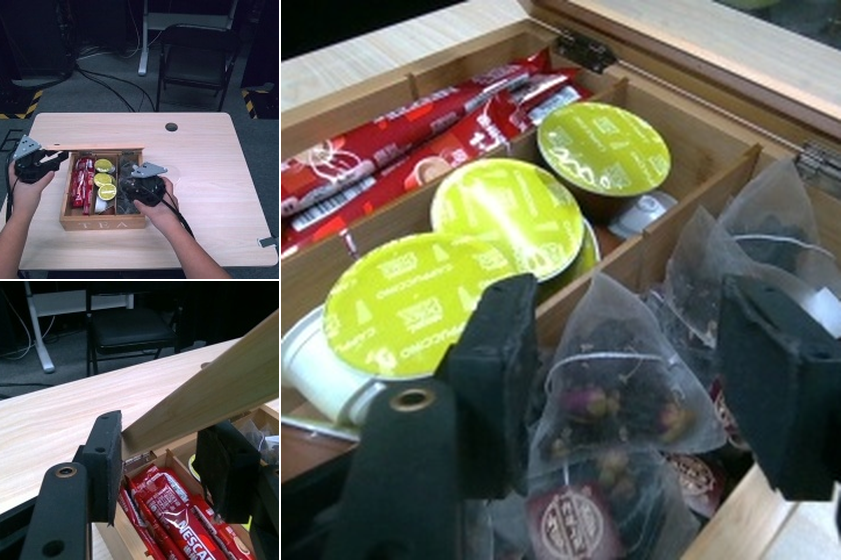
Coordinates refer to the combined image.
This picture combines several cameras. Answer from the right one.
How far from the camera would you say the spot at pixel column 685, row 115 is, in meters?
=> Approximately 0.211 m
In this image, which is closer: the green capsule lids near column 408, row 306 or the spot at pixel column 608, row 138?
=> The green capsule lids near column 408, row 306
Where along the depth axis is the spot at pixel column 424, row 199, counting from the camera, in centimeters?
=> Approximately 18.1 cm
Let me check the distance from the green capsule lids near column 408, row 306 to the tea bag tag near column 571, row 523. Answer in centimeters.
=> Approximately 6.9 cm
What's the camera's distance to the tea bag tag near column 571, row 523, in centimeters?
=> Approximately 12.1 cm
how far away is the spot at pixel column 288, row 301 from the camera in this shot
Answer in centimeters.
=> Approximately 16.6 cm
